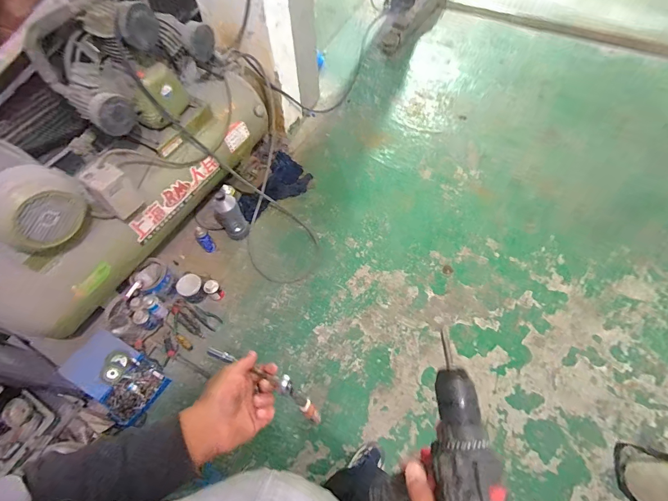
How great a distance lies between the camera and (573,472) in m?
1.233

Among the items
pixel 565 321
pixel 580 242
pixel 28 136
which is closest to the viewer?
pixel 28 136

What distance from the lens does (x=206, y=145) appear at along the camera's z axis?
1495mm

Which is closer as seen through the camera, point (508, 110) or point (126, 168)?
point (126, 168)

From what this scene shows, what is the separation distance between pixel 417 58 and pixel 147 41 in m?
2.045

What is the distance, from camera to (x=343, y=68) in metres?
2.456

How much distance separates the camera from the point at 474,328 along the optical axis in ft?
4.961

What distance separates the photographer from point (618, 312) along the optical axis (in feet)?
5.000

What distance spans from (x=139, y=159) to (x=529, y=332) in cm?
173.3

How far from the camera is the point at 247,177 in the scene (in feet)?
6.150

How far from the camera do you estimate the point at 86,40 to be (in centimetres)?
128.4

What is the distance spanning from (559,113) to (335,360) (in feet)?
7.197

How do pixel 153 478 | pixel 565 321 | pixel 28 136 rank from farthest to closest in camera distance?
pixel 565 321, pixel 28 136, pixel 153 478

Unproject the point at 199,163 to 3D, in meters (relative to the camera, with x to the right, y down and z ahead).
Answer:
(-0.578, -0.375, 1.497)

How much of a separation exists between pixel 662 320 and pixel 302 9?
2191 mm

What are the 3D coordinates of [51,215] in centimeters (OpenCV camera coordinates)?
(-82.0, -10.2, 100.7)

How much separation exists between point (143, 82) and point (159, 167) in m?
0.317

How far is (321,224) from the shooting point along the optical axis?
5.898 ft

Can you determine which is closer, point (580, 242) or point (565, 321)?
point (565, 321)

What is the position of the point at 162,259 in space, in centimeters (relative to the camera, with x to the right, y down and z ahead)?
(-83.8, 4.5, 169.4)

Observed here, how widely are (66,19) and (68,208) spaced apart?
26.81 inches

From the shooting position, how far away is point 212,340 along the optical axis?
149.6cm

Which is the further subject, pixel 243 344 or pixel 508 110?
pixel 508 110
